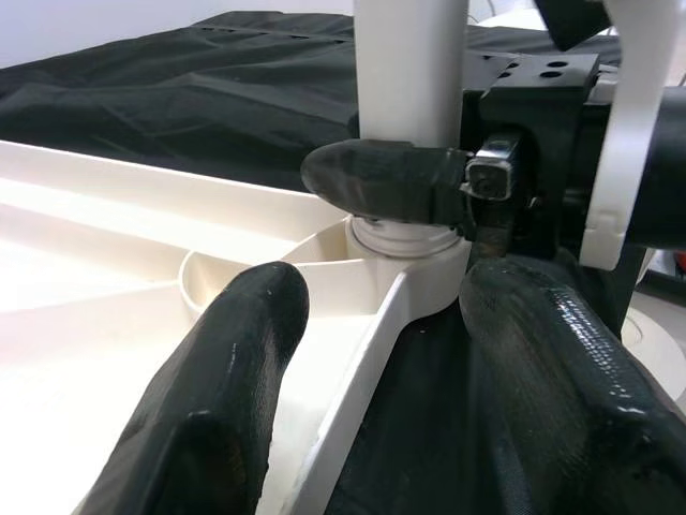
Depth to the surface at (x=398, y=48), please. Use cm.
~14 centimetres
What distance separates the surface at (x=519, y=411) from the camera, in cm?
~7 centimetres
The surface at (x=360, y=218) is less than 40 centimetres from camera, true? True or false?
true
